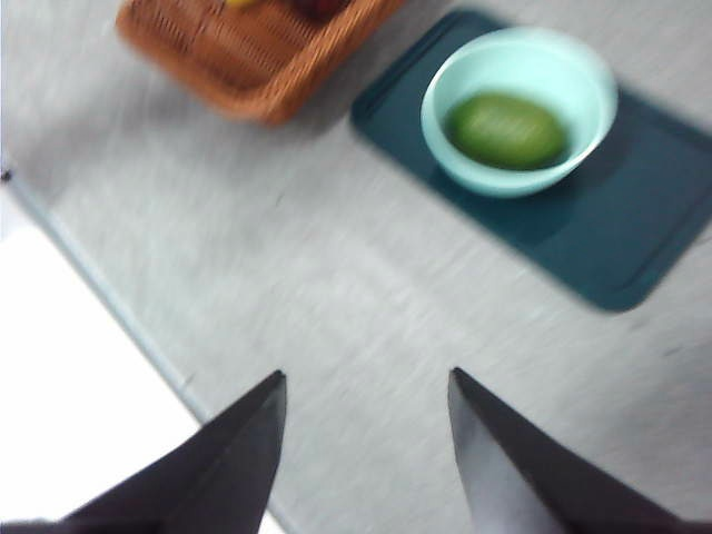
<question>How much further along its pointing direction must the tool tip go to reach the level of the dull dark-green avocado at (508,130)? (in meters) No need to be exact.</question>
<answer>0.25 m</answer>
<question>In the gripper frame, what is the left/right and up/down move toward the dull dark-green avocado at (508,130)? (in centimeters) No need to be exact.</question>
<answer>10 cm to the right, 3 cm up</answer>
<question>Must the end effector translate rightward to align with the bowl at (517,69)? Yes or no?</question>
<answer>yes</answer>
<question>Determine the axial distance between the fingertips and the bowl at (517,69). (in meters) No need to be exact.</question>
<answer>0.29 m</answer>
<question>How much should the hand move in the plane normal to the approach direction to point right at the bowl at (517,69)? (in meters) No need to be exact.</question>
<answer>0.11 m to the right, 0.07 m up</answer>
